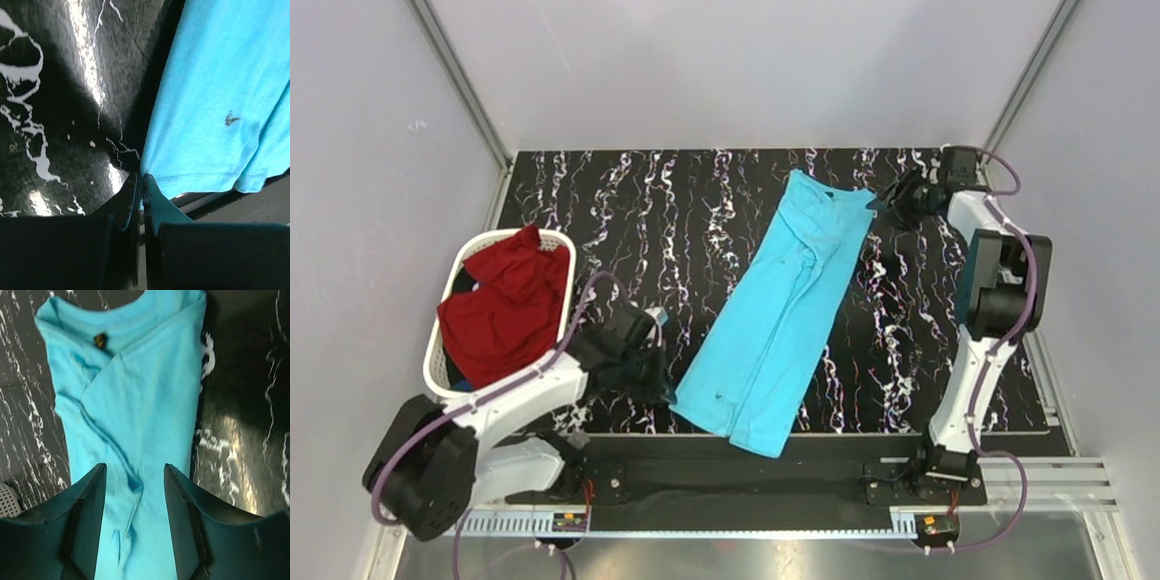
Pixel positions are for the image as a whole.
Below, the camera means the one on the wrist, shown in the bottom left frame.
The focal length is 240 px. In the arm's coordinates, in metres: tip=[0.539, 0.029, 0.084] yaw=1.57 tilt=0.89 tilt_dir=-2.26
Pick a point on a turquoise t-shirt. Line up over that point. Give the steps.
Turquoise t-shirt: at (135, 399)
Where the gripper would land: (189, 440)
Offset right in the picture ≈ -0.055 m
Offset up in the picture ≈ 0.028 m
Picture right, in the arm's axes = (cos(yaw), sin(yaw)) = (cos(1.57), sin(1.57)) = (0.001, 1.000)
Picture up, in the arm's axes = (-sin(yaw), cos(yaw)) = (-1.000, 0.001)
Move = offset right * picture right + offset up * picture up = -0.055 * (0.001, 1.000) + 0.028 * (-1.000, 0.001) = (-0.028, -0.055) m
New position = tip + move = (0.539, 0.029) + (-0.028, -0.055) = (0.511, -0.026) m
Length of the move = sqrt((-0.028)^2 + (-0.055)^2) = 0.062 m
Lined up already (within 0.02 m)? 0.062 >= 0.02, so no
